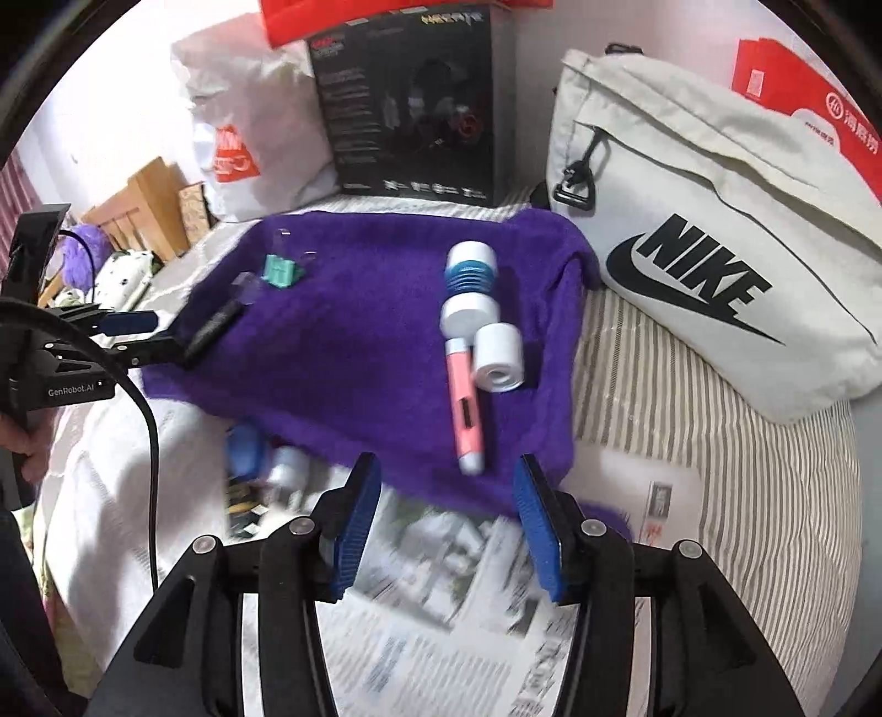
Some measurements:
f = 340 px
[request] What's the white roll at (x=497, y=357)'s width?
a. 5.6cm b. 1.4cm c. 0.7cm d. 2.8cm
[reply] d
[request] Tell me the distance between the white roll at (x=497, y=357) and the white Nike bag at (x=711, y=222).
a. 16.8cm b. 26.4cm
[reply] a
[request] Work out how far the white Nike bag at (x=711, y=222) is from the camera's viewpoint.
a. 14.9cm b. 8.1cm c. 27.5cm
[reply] a
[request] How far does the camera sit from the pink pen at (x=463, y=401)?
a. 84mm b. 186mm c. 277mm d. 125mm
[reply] b
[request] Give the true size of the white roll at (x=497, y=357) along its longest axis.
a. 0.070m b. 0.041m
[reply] b
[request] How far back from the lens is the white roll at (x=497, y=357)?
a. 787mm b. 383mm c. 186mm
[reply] c
